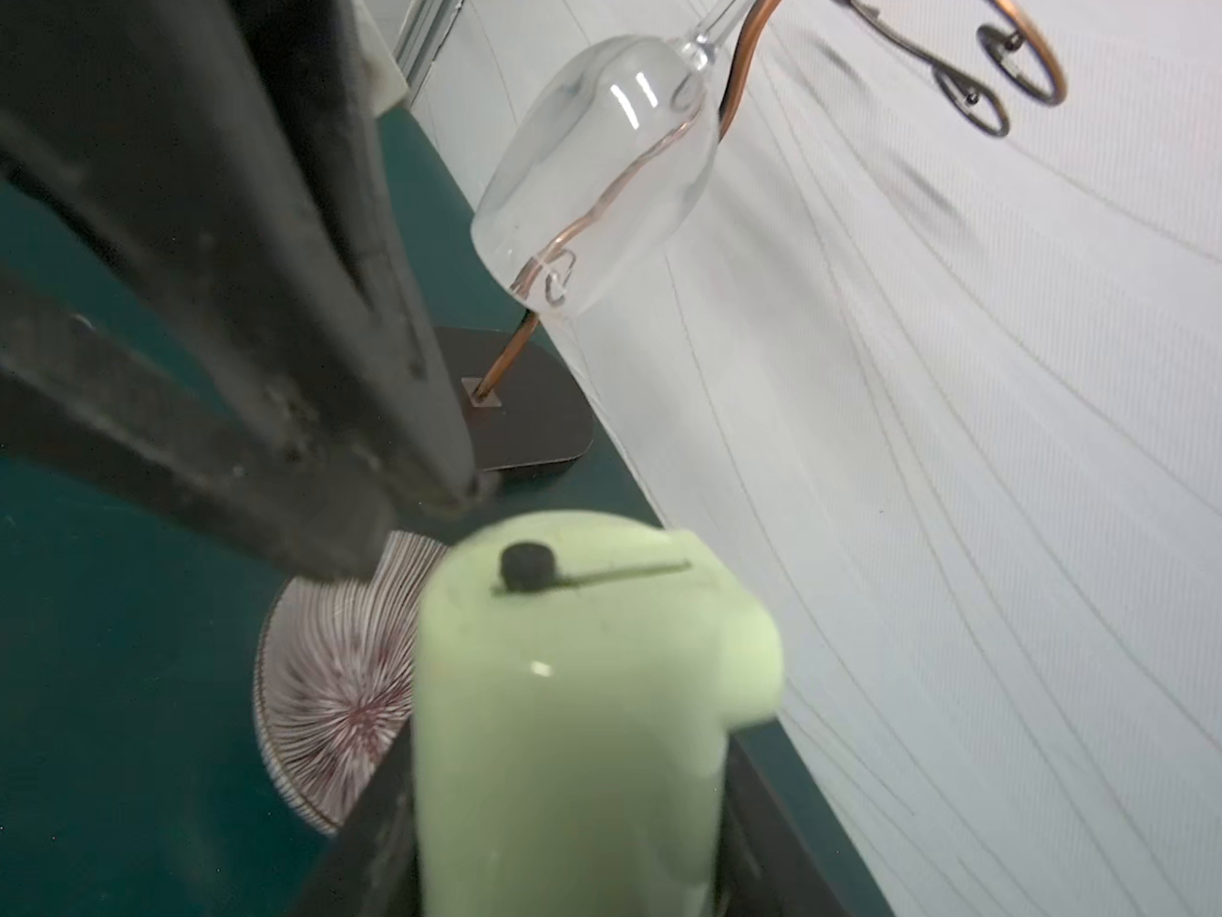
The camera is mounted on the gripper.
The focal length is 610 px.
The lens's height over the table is 0.28 m.
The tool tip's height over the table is 0.20 m.
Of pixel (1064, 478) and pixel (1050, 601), pixel (1050, 601) is lower.
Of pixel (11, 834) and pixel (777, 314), pixel (11, 834) is lower.
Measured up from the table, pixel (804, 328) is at 0.19 m.
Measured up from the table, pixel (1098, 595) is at 0.22 m.
